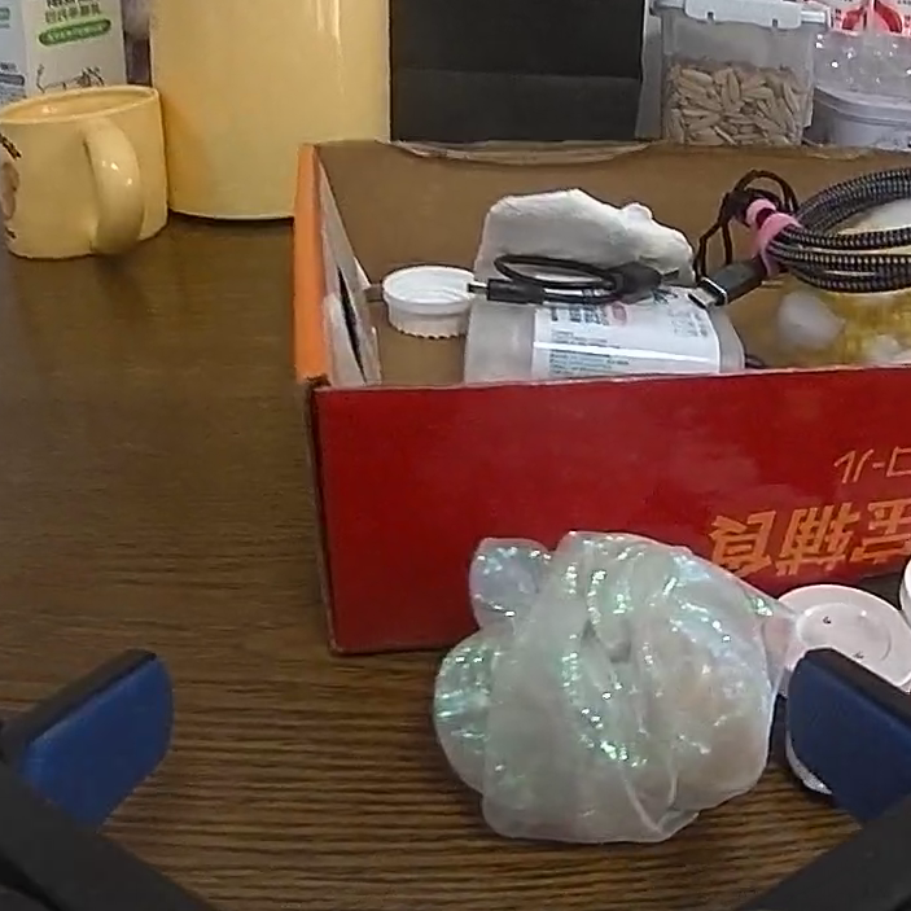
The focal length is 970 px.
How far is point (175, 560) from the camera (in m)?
0.255
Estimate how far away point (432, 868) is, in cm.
17.3
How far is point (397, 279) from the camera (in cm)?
39.1
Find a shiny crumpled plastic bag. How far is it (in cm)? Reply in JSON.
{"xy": [605, 695], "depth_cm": 15.6}
